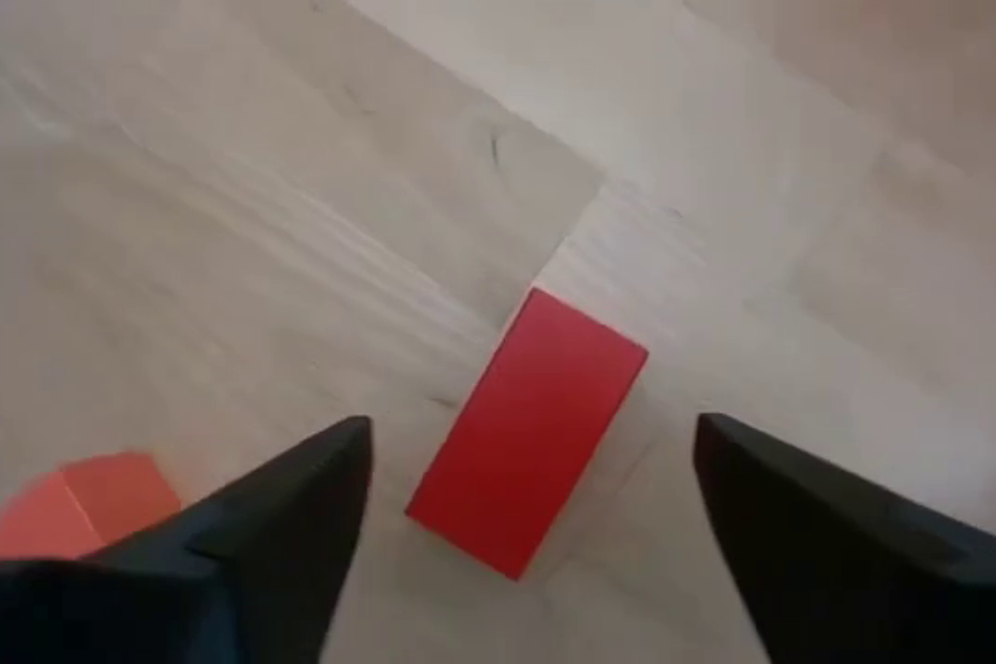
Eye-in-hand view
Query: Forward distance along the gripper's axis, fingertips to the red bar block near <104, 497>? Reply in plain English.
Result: 2.0 centimeters.
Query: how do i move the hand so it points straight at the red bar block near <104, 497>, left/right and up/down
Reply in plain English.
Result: Go 9.7 centimeters to the left and 2.7 centimeters down.
